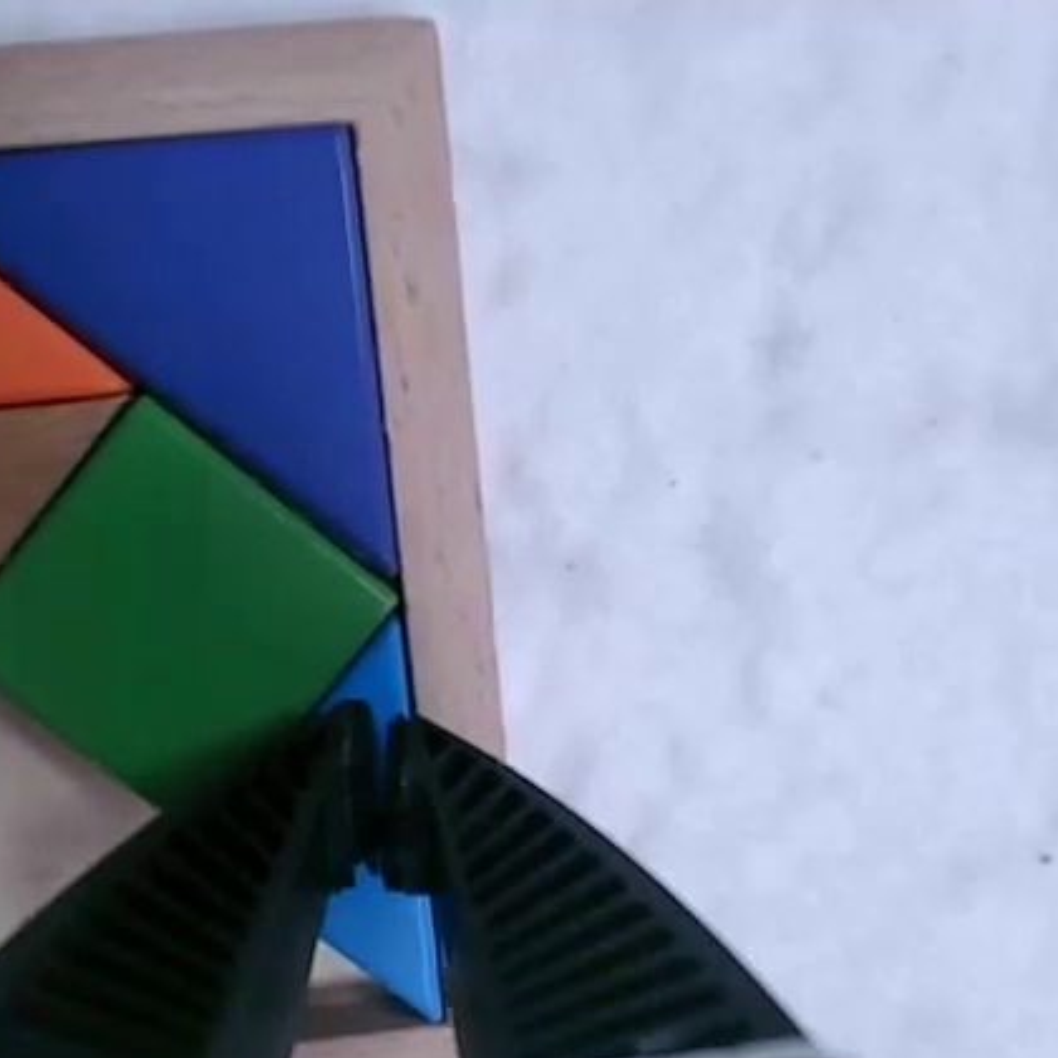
Which of the small blue triangle located at column 394, row 940 or the green square would a right-to-left scan of the image pass over second? The green square.
If the small blue triangle located at column 394, row 940 and the green square swapped places, which one would move leftward in the picture, the green square or the small blue triangle located at column 394, row 940? The small blue triangle.
Drag the large blue triangle located at column 202, row 280 horizontally toward the nearest side edge of the frame. Which of its sides is at the back, right or left? Right.
Reading the image from its top edge downward, does the small blue triangle located at column 394, row 940 come before the green square? No.
To move the large blue triangle located at column 202, row 280 to the centre of the picture, should it be slid left or right? Right.
